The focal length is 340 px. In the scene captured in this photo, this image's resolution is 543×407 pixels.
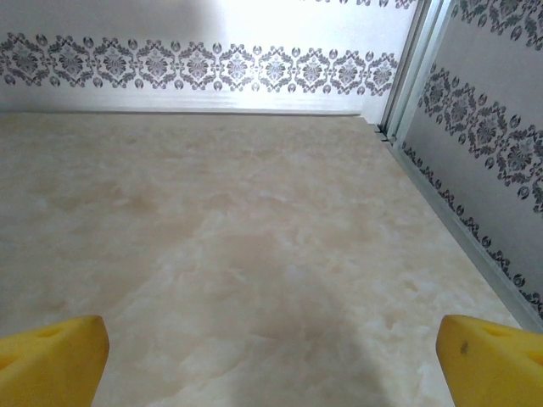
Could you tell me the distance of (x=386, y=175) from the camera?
44.6 cm

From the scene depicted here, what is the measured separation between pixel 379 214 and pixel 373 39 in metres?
0.30

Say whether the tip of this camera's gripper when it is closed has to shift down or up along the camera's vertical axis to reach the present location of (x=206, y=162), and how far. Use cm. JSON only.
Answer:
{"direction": "up", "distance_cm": 9.3}

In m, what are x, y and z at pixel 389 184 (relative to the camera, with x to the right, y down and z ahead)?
(0.152, -0.029, 0.432)

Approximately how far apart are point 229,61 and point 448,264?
16.09 inches

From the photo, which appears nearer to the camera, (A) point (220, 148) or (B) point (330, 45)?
(A) point (220, 148)

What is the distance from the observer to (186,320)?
10.35 inches

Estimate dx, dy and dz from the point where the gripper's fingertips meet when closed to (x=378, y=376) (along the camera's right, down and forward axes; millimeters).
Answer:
(78, 88, 149)

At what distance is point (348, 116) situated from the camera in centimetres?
58.1

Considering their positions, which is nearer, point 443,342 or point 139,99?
point 443,342

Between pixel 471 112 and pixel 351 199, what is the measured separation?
0.21 m

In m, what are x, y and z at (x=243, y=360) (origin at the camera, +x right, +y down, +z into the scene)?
(-0.021, 0.112, 0.243)

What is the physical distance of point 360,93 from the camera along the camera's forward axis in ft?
1.86

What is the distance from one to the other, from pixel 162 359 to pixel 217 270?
0.289 feet

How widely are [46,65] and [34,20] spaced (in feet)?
0.19

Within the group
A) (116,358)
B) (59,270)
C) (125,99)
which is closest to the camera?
(116,358)

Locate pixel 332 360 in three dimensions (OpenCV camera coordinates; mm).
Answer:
(45, 115, 248)

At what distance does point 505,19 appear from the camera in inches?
15.09

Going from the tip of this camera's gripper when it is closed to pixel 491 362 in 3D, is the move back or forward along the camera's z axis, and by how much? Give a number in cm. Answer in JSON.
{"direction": "back", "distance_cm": 2.0}

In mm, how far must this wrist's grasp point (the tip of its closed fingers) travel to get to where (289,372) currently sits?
169

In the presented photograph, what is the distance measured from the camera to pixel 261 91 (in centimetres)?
54.3

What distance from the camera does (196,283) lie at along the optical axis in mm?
290

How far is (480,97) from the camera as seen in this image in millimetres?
422

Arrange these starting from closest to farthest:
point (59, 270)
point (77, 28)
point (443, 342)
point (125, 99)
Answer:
point (443, 342) → point (59, 270) → point (77, 28) → point (125, 99)

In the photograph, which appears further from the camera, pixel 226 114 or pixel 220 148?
pixel 226 114

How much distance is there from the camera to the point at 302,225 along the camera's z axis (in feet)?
1.17

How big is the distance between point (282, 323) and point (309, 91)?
40.8cm
